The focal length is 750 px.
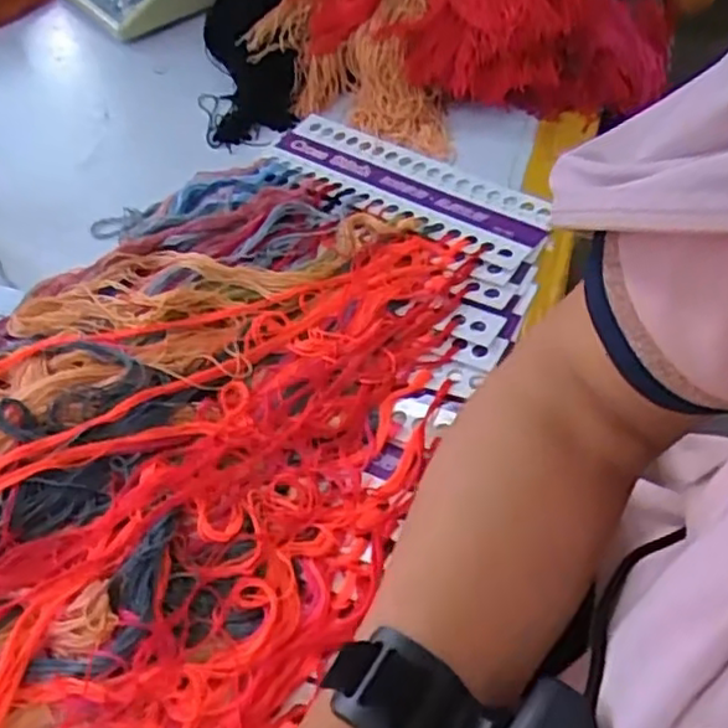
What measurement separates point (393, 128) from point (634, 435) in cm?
39.5

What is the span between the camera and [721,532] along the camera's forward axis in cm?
20.2

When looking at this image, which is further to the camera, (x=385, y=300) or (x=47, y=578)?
(x=385, y=300)

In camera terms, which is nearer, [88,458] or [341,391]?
[88,458]

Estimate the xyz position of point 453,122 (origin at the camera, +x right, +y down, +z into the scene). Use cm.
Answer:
(7.7, -21.0, 64.9)

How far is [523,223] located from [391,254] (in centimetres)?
10.5

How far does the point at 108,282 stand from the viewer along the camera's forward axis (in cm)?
52.1

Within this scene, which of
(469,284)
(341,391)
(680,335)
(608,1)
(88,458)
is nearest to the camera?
(680,335)

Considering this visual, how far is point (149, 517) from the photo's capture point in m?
0.39

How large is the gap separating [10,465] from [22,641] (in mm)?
98

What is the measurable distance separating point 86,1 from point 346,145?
459 mm

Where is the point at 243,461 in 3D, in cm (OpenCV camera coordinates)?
(-6.8, 5.5, 42.2)

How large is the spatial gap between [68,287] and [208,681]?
0.980ft

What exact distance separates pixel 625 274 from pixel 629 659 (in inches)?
5.10

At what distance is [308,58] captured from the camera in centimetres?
67.2

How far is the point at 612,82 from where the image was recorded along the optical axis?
64.7 cm

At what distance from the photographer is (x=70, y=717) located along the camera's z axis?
34.0 cm

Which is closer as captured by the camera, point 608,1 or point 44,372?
point 44,372

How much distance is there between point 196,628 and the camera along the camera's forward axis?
37.2 centimetres

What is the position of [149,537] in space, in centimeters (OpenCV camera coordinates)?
(-11.1, 8.9, 38.5)

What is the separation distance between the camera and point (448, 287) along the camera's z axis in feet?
1.68

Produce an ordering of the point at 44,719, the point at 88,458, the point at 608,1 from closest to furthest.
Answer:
the point at 44,719
the point at 88,458
the point at 608,1

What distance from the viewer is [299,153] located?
2.054 ft
